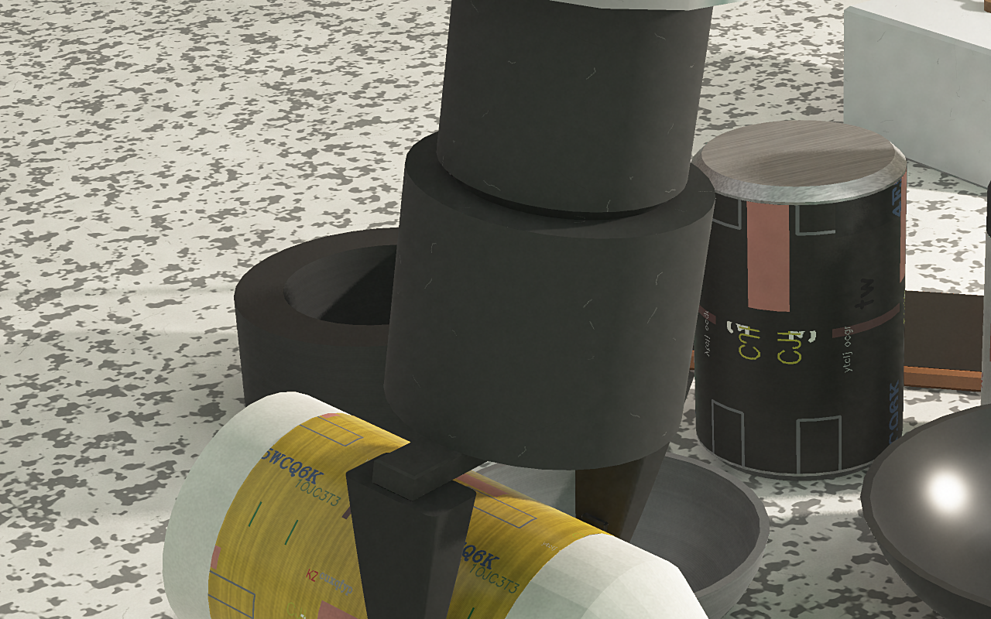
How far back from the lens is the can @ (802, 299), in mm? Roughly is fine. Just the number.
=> 814
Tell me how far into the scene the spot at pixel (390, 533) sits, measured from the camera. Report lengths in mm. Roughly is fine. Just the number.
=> 504
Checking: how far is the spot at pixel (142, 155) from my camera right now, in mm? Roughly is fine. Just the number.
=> 1192
